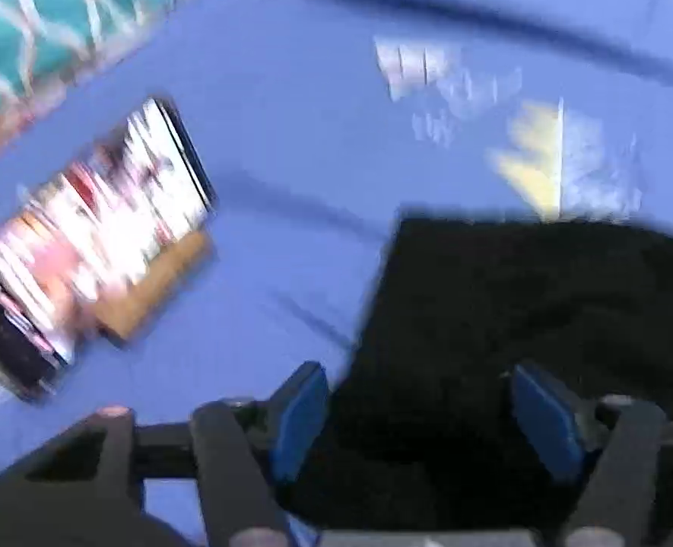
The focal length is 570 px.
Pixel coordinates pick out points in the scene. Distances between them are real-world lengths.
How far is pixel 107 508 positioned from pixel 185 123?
1.168 feet

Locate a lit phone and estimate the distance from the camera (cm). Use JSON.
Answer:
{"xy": [84, 237], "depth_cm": 25.9}

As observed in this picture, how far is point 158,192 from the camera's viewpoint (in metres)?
0.291

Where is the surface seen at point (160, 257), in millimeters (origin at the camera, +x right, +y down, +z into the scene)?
(-95, -8, 296)

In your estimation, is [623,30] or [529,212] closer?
[529,212]

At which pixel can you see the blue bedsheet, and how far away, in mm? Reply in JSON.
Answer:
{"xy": [335, 84], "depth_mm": 420}

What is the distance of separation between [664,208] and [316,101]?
25.2cm

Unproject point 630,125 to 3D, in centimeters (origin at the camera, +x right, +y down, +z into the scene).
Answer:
(22.1, -11.2, 38.0)

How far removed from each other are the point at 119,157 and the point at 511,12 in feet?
1.319

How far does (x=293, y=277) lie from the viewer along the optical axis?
0.286m

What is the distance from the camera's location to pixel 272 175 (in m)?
0.337

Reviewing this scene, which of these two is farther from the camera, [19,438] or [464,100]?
[464,100]

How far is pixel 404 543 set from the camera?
6.2 cm

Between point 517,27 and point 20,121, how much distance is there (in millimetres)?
465

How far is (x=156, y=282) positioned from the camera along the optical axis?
0.934 feet

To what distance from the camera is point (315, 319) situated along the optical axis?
0.876ft

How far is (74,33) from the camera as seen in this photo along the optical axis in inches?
19.22

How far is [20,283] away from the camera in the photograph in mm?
233
